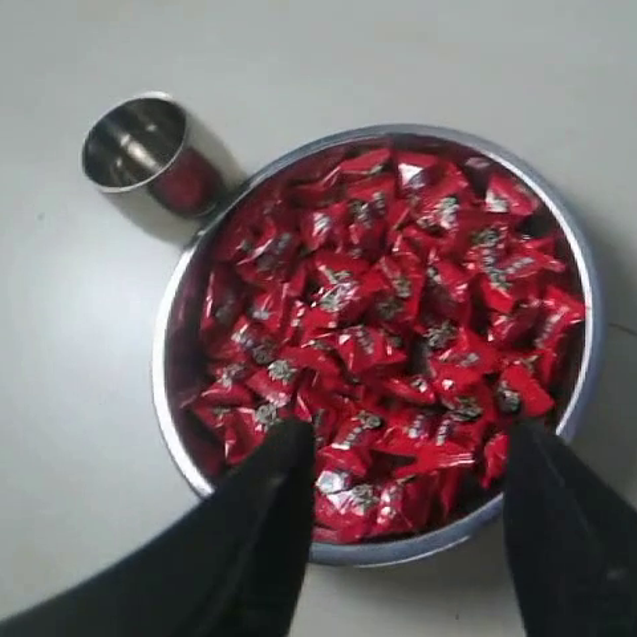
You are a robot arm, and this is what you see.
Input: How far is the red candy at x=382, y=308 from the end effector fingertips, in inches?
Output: The fingertips are 8.9 in from the red candy at x=382, y=308.
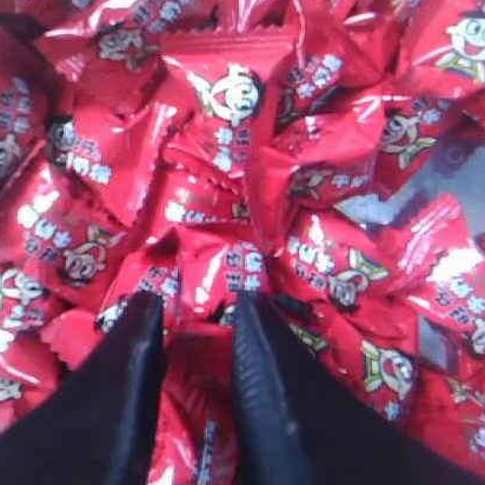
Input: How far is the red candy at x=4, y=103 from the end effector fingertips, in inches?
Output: The fingertips are 2.6 in from the red candy at x=4, y=103.
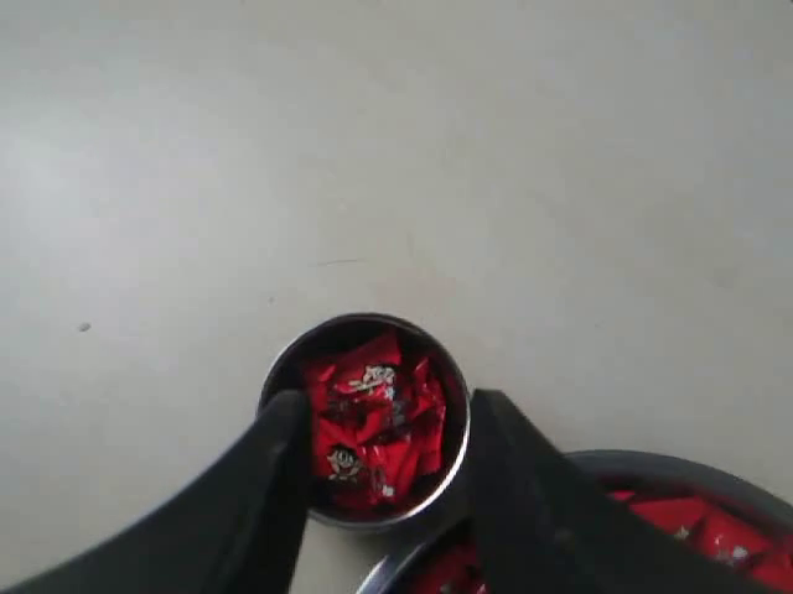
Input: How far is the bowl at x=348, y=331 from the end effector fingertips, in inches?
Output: The fingertips are 3.3 in from the bowl at x=348, y=331.
